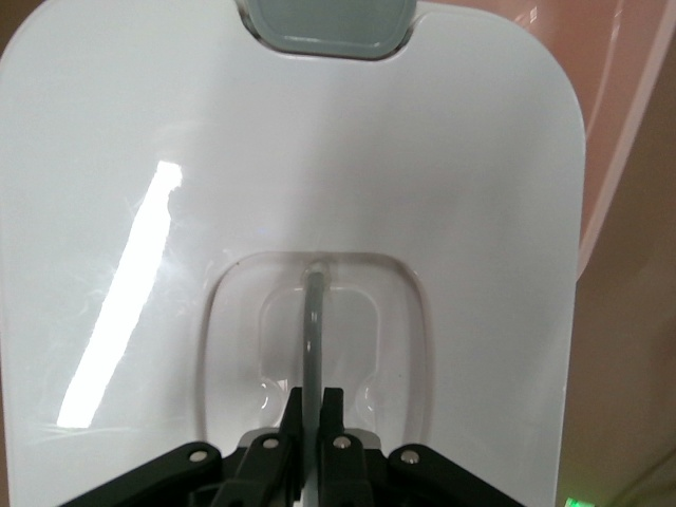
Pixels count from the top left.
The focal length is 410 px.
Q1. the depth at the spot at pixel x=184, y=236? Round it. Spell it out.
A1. Seventeen centimetres

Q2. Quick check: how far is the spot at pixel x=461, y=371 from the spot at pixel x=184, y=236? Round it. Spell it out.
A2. Fourteen centimetres

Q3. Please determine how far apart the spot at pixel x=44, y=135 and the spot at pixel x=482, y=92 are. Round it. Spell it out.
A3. Seventeen centimetres

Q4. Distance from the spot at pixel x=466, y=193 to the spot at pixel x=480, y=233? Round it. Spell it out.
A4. Two centimetres

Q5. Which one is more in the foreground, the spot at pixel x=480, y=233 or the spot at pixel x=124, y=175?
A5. The spot at pixel x=124, y=175

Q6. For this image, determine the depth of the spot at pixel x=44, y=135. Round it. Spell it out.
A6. Fifteen centimetres

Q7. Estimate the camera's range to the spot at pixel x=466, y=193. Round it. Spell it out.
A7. Nineteen centimetres

